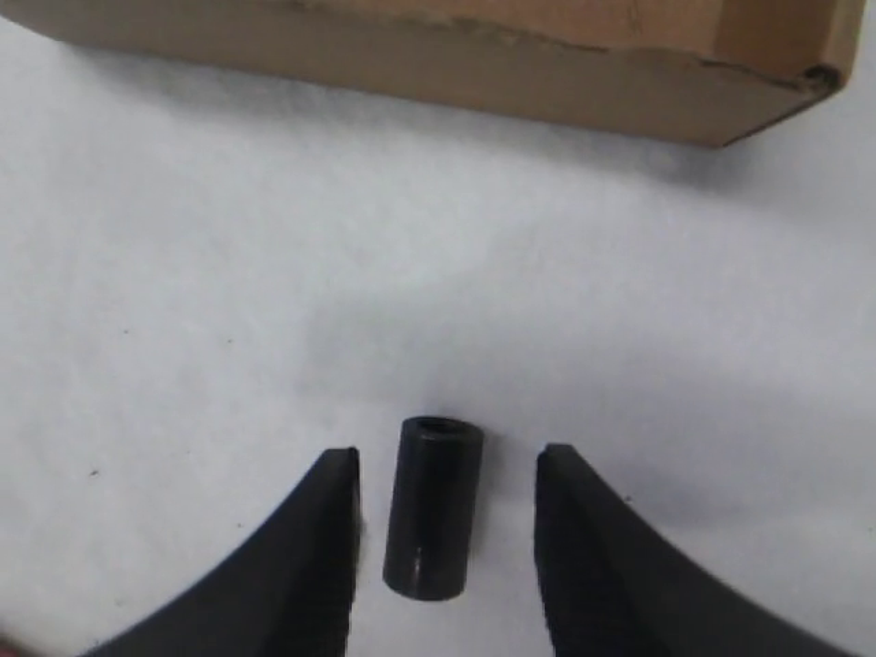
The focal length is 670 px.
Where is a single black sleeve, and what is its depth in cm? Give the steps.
Position in the image: (433, 509)
Opposite edges: (420, 600), (445, 417)
Size in the image = sqrt((445 - 420)**2 + (600 - 417)**2) = 185 px
True size ~ 3.8 cm
Distance = focal length * true size / size in the image = 670 * 3.8 / 185 = 13.8 cm
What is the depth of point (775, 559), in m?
0.15
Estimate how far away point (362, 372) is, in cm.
15.5
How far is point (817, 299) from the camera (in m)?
0.15
